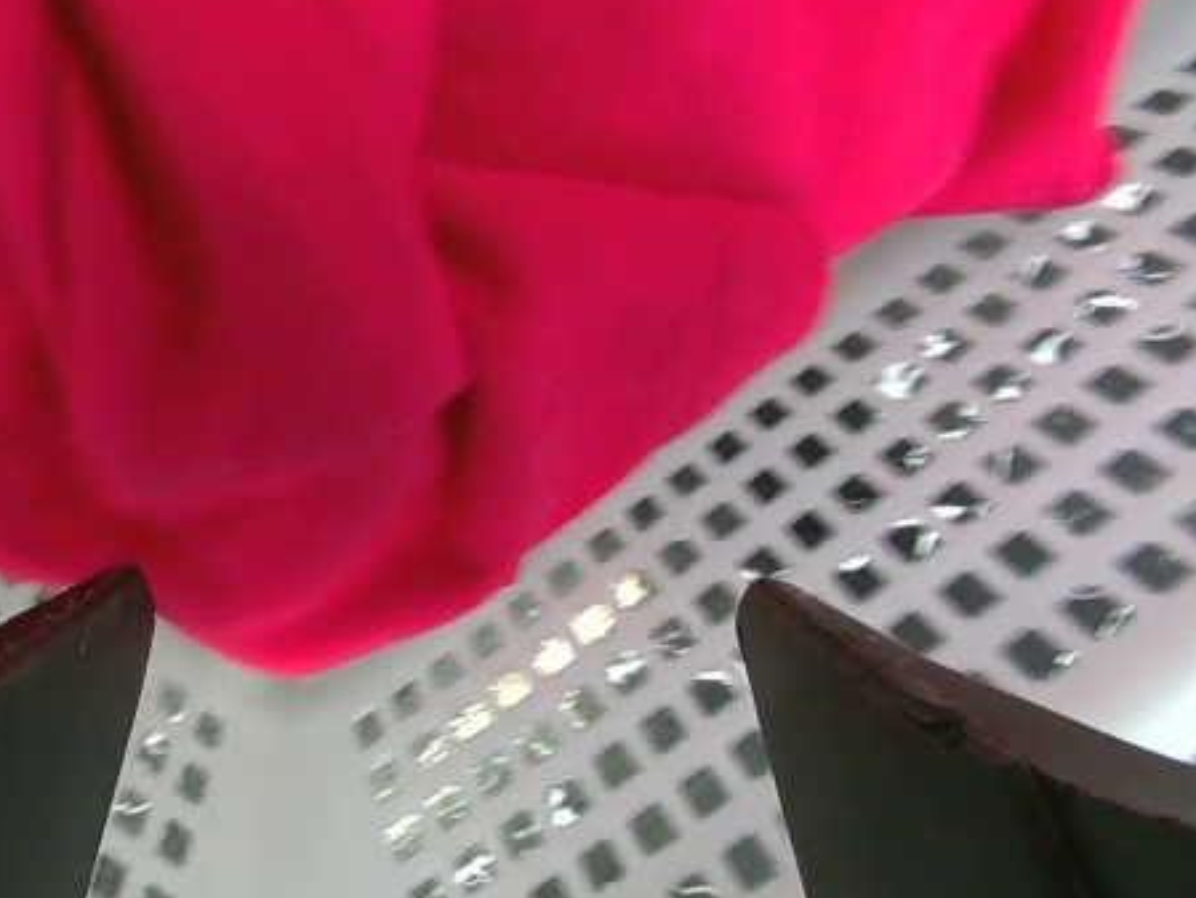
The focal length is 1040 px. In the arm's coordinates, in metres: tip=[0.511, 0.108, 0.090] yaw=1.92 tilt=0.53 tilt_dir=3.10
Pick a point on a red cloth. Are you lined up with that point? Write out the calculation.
Red cloth: pixel (251, 209)
Going straight down, the gripper lands at: (443, 593)
Offset right in the image ≈ -0.025 m
Offset up in the image ≈ 0.058 m
Image right, in the arm's axes = (cos(yaw), sin(yaw)) = (cos(1.92), sin(1.92)) = (-0.342, 0.940)
Image up, in the arm's axes = (-sin(yaw), cos(yaw)) = (-0.940, -0.342)
Move = offset right × image right + offset up × image up = -0.025 × (-0.342, 0.940) + 0.058 × (-0.940, -0.342) = (-0.046, -0.043) m
Target = tip + move = (0.511, 0.108) + (-0.046, -0.043) = (0.465, 0.065) m
Distance to move = √((-0.046)² + (-0.043)²) = 0.063 m
Lined up (within 0.02 m)? 0.063 ≥ 0.02, so no
